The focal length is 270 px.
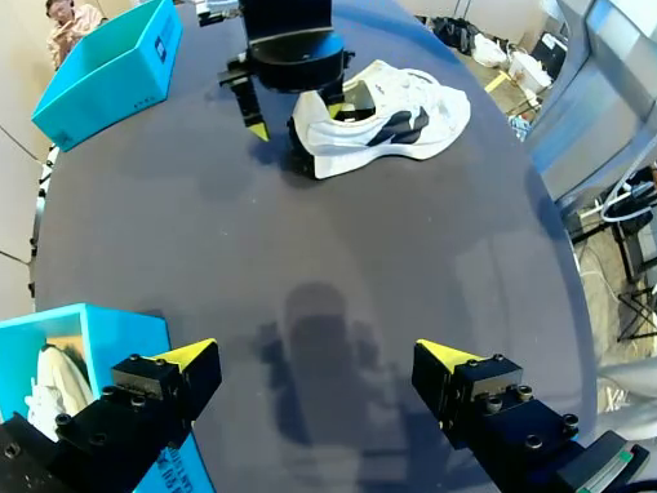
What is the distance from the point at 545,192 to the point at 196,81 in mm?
690

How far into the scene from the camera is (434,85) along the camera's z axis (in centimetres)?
31.3

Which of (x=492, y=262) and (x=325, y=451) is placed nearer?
(x=325, y=451)

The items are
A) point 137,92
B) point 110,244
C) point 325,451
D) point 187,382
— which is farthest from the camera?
point 137,92

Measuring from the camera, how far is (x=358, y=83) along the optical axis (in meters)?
0.302

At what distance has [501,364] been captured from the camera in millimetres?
70

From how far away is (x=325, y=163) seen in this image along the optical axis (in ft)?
1.102

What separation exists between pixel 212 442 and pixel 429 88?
533 millimetres

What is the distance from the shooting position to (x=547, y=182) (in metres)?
0.606

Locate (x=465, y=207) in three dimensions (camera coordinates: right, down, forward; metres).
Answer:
(0.195, -0.055, 0.352)

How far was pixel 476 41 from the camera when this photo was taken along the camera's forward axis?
5.050 ft

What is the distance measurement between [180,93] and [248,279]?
1.305 feet

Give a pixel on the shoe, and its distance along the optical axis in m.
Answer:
(385, 124), 0.297 m

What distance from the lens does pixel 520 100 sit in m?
1.534

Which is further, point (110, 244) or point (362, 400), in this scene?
point (110, 244)

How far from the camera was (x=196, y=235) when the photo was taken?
326 mm

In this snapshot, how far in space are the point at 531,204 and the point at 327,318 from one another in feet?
1.234

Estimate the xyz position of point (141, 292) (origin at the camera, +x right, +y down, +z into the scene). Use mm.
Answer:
(-249, 63, 299)
